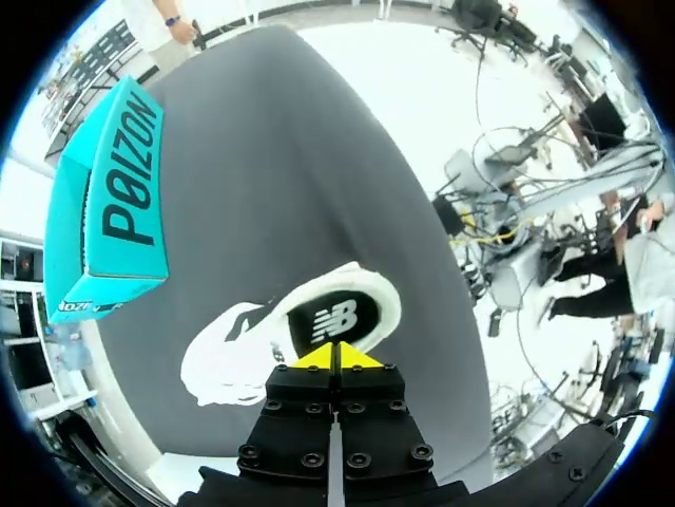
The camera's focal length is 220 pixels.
- the black insole @ column 338, row 318 depth from viewpoint (centimeters): 23.0
- farther one between point column 510, row 352 and point column 428, row 340: point column 510, row 352
- point column 449, row 390 depth estimate (centimeters): 26.7
- point column 524, row 249 distance to camera (centimeters): 78.0
- point-to-point distance point column 213, row 278–the black insole @ column 338, row 318 (centimeters): 18.1
- point column 315, row 426 distance to camera (centimeters): 6.1
- point column 353, row 79 to point column 213, row 278 depth separation (centimeters): 90.9
